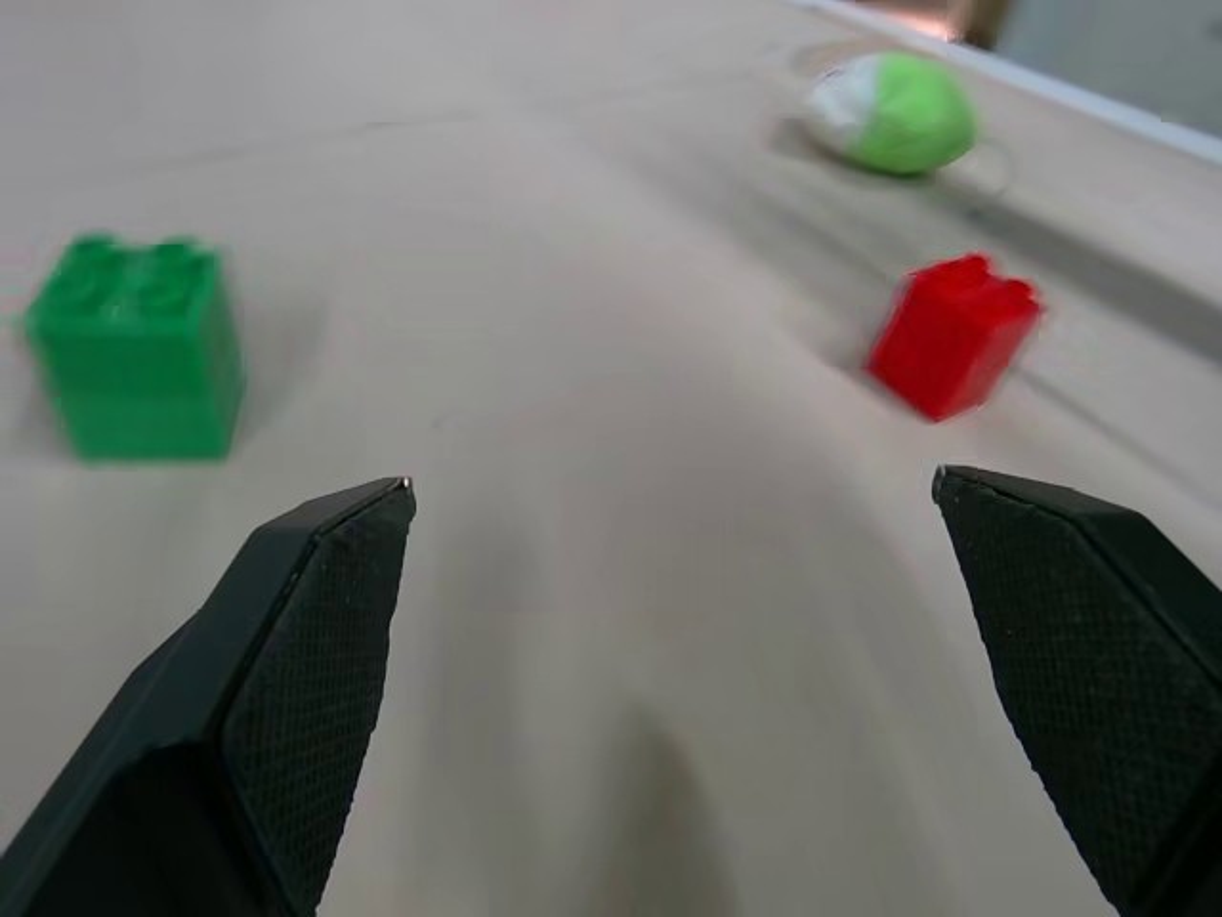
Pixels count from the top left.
> Which direction, right or left as seen in the image, should the green cube @ 128,325 be nudged to get it closer to the red cube @ 957,329?
right
> Would moving the gripper rightward in the image take it from the red cube @ 957,329 toward the green cube @ 128,325?
no
